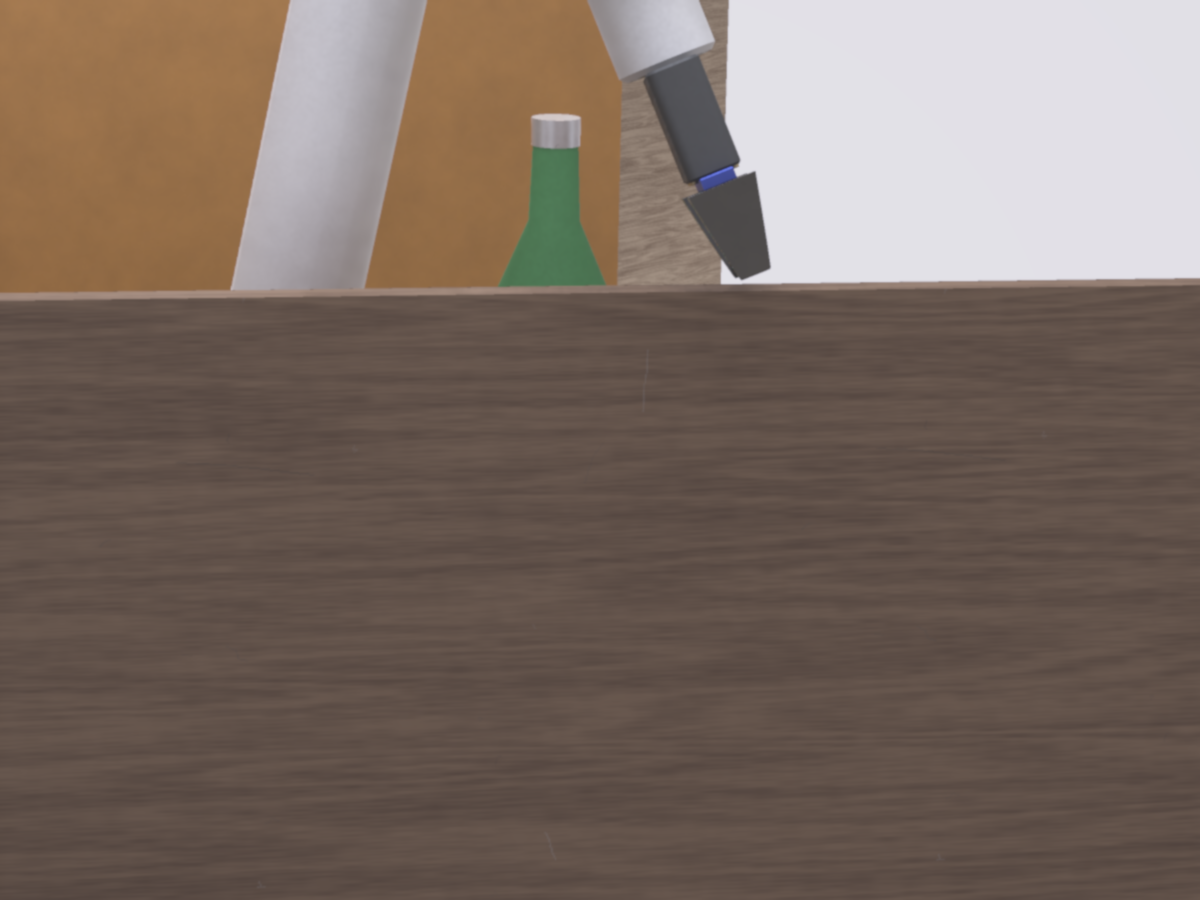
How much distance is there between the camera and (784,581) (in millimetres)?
2060

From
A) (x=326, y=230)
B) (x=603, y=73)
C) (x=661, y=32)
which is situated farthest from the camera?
(x=603, y=73)

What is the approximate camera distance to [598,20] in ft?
6.545

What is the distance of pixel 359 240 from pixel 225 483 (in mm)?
215

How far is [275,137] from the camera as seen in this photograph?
213.8 centimetres

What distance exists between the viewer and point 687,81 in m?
1.965

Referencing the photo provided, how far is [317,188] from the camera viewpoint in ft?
6.999

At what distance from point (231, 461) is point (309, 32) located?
25.3 centimetres

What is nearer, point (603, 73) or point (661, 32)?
point (661, 32)

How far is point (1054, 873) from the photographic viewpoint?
6.965 ft

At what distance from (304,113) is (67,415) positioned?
0.795ft

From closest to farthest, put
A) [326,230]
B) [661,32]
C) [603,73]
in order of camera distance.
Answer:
[661,32], [326,230], [603,73]

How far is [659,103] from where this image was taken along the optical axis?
196.7 cm

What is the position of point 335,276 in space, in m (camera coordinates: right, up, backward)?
(-0.140, 0.092, -2.156)

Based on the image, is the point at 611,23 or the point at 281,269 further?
the point at 281,269

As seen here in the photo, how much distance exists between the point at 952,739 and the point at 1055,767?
5.9 cm

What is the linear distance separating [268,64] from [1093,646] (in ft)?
6.490

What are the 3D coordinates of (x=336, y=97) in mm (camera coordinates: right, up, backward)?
(-137, 183, -2115)

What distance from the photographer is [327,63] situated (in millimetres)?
2109

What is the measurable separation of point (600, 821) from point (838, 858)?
0.128 m

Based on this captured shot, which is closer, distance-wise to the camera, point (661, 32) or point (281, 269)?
point (661, 32)

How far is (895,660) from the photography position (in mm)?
2080

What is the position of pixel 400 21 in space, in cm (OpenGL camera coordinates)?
(-10.4, 22.2, -211.0)
